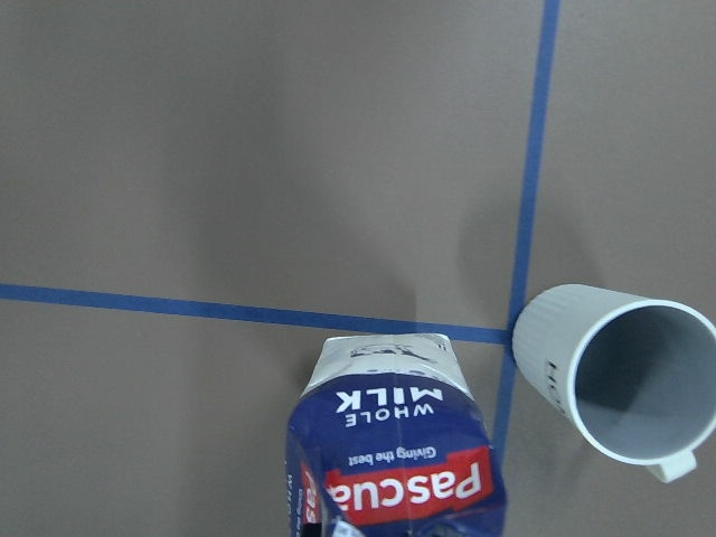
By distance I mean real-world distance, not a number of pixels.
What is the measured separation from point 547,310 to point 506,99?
0.136 metres

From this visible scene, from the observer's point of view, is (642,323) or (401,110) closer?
(642,323)

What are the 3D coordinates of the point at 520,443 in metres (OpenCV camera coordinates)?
(0.109, 0.116, 0.351)

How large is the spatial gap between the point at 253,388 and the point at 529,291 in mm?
193

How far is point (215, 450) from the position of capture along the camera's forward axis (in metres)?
0.346

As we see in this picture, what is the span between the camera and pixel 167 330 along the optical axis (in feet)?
1.110

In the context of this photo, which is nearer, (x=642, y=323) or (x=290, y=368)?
(x=642, y=323)

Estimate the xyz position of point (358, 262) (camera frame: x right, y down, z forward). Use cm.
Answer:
(0.0, -0.6, 33.8)

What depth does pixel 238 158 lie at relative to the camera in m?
0.330

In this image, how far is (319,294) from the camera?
1.113 feet

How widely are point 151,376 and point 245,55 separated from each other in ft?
0.703

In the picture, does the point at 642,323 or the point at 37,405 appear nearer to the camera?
the point at 642,323

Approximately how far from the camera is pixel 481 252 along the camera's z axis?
0.339 meters

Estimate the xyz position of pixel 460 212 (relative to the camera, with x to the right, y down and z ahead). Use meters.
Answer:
(0.066, -0.039, 0.337)

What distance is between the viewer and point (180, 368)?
0.341 metres

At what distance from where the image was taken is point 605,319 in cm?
25.2

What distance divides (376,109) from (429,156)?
45 millimetres

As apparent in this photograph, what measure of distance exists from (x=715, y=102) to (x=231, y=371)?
0.360m

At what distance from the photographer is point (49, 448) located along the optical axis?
343 millimetres

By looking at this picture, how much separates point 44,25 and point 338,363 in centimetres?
28.6

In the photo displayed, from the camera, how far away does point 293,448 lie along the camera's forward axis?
6.54 inches
